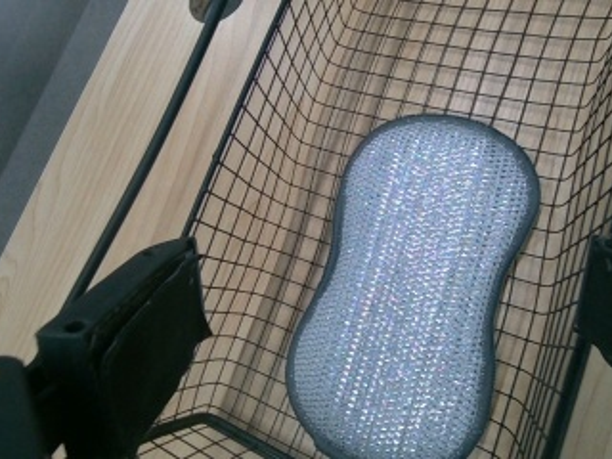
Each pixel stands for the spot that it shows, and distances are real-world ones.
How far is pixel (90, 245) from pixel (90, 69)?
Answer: 116.2 cm.
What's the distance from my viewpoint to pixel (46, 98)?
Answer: 130.8 cm.
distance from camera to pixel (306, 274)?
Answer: 24.3 cm.
